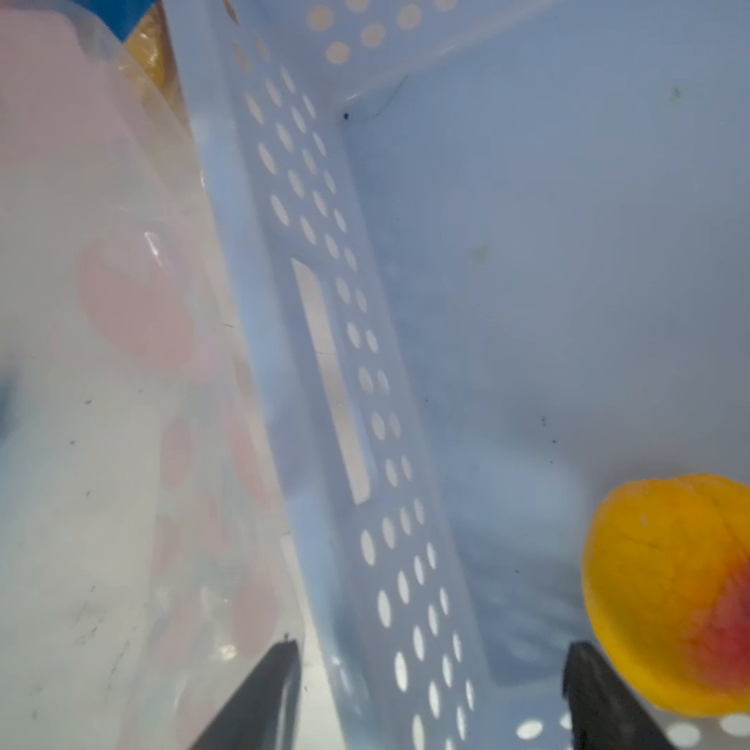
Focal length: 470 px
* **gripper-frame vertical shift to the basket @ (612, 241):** 61 millimeters up
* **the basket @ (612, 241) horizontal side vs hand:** Right
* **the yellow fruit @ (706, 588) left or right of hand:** Right
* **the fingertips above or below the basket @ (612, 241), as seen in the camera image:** Below
